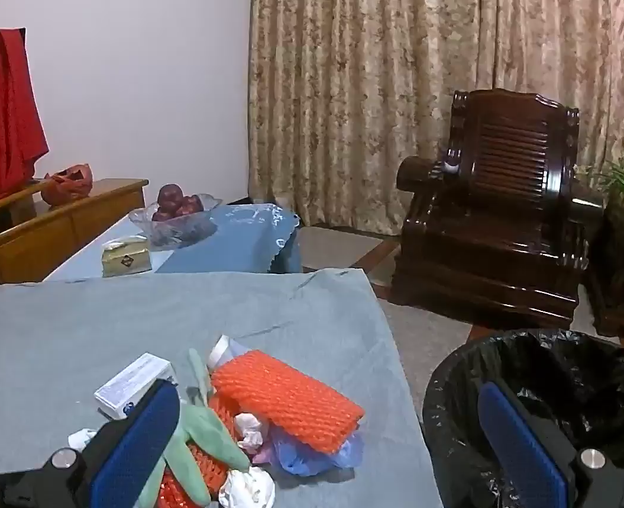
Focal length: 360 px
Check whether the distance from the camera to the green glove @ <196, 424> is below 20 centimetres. No.
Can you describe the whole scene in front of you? You are facing a cloth-covered table with a pile of mixed items on it, including a green glove, orange netting, crumpled white pieces and a small white box. A bin lined with a black bag stands to the right of the table. Behind them are a bowl of dark red fruit on another table, a dark wooden armchair and patterned curtains.
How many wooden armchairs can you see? There is one wooden armchair.
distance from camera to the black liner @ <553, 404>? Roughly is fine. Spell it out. Forty-four centimetres.
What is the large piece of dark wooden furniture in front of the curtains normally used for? Sitting on
